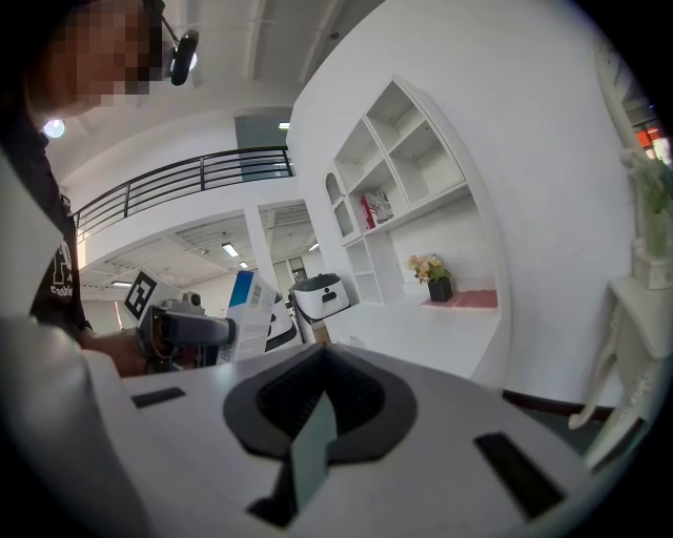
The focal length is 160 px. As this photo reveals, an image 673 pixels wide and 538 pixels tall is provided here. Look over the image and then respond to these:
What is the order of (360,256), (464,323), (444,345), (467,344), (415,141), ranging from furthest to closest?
1. (360,256)
2. (415,141)
3. (464,323)
4. (444,345)
5. (467,344)

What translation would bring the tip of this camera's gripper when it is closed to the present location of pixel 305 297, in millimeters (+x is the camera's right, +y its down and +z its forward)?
(-248, 252, 1505)

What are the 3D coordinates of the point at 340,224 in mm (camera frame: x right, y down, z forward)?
(81, -361, 1280)

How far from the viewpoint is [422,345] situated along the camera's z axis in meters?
0.499

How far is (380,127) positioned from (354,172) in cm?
42.8

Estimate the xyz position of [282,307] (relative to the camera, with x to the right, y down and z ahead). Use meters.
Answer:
(-0.476, 0.389, 1.527)

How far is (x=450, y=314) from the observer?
1.960 feet

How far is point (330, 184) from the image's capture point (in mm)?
1244

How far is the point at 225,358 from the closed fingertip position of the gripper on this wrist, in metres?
0.103

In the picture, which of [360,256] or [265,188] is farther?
[265,188]

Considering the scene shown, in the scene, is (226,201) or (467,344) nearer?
(467,344)

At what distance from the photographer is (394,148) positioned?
2.085ft

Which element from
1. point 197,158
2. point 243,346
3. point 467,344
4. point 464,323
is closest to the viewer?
point 243,346

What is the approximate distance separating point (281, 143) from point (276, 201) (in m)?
1.757

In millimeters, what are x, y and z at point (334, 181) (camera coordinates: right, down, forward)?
(38, -708, 1201)

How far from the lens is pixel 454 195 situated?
0.567 metres

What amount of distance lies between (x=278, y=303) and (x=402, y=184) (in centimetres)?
140.5

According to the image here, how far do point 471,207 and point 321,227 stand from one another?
181.2 centimetres

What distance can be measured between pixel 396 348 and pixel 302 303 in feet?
4.042

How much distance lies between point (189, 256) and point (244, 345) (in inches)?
185.70

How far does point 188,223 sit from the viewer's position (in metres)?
1.848

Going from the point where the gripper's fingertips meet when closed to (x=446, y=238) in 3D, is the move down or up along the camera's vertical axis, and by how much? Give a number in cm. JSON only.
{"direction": "up", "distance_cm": 22.3}

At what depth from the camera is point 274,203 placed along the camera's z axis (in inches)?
93.67

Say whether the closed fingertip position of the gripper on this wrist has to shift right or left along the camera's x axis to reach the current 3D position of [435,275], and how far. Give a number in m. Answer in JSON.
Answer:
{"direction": "right", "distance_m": 0.488}

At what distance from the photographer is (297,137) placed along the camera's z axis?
2089mm

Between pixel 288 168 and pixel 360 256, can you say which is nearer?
pixel 360 256

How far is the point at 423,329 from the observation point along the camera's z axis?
59.2cm
